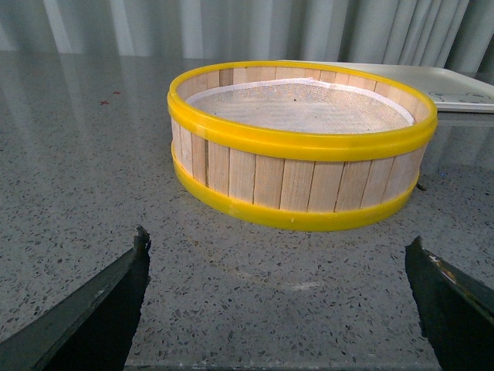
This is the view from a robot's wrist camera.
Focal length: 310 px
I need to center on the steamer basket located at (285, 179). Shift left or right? right
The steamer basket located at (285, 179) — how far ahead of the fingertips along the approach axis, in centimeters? 8.6
